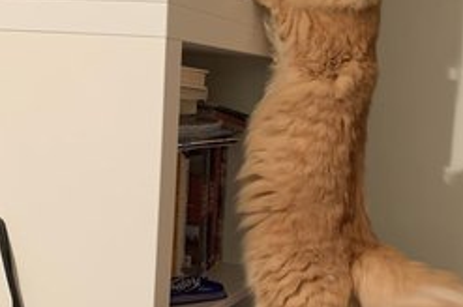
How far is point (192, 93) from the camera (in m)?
1.124
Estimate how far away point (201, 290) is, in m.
1.138
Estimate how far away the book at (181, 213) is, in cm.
116.0
